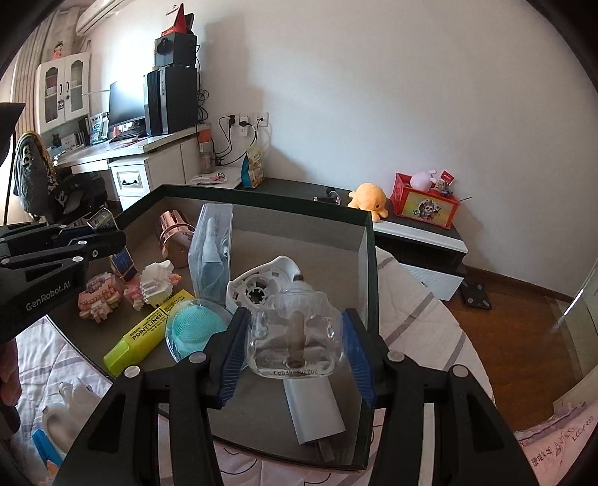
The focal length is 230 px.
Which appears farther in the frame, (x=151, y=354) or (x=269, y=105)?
(x=269, y=105)

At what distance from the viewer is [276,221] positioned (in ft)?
0.88

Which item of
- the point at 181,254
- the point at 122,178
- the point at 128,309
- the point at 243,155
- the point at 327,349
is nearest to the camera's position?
the point at 327,349

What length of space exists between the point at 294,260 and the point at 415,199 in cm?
94.7

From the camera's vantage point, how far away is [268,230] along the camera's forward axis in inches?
10.85

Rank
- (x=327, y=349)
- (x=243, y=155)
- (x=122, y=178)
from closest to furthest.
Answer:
(x=327, y=349), (x=122, y=178), (x=243, y=155)

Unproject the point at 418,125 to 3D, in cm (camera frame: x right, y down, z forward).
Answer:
(62.4, -66.3, 90.7)

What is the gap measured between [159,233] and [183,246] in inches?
1.65

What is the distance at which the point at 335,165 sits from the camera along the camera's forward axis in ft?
3.77

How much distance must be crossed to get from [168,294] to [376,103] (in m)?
1.19

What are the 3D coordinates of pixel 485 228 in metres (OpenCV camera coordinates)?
(1.235, -0.176, 1.103)

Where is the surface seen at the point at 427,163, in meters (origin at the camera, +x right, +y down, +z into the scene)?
(0.707, -0.494, 1.010)

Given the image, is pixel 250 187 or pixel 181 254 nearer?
pixel 181 254

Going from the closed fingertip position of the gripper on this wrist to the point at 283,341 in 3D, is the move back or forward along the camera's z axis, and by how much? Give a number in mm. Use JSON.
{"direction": "back", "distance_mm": 30}

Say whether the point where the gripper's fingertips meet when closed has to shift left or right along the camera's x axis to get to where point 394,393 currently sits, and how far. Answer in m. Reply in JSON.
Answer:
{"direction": "right", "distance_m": 0.030}

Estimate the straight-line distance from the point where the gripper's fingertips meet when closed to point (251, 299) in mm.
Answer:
41

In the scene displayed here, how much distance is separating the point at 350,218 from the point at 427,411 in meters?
0.20

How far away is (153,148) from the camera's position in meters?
0.82

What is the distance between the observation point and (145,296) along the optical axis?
6.62 inches

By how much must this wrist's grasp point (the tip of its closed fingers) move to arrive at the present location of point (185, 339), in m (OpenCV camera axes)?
(-0.076, 0.020, 0.008)

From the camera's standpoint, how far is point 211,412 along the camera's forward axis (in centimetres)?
12.1

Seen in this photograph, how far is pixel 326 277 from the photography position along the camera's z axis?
23.0 centimetres

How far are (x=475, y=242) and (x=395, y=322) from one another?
4.889 ft

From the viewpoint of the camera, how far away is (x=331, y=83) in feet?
2.92

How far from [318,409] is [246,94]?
133.5 centimetres

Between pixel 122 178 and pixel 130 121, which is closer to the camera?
pixel 122 178

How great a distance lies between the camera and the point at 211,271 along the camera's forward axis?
176 mm
